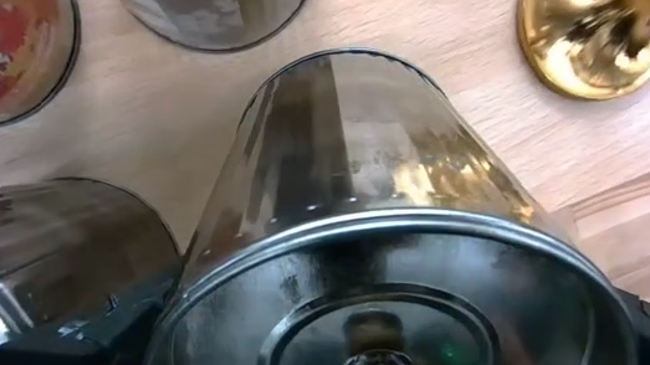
From where the camera stands, is the spot at <137, 9> or the spot at <83, 13> closer?
Options: the spot at <83, 13> | the spot at <137, 9>
Answer:
the spot at <137, 9>
How far are the spot at <83, 13> and the spot at <137, 9> from each other?
Options: 12 millimeters | 23 millimeters | 42 millimeters | 79 millimeters
Answer:
42 millimeters
Nearer to camera: the spot at <635, 138>, or the spot at <31, 190>?
Options: the spot at <635, 138> | the spot at <31, 190>
Answer:
the spot at <31, 190>
the camera and the spot at <297, 54> less than 100 millimeters apart?
Options: No | Yes
Answer:
No
What's the z-distance of the spot at <522, 148> from the camera?
Options: 167 millimeters | 83 millimeters
Answer:
167 millimeters
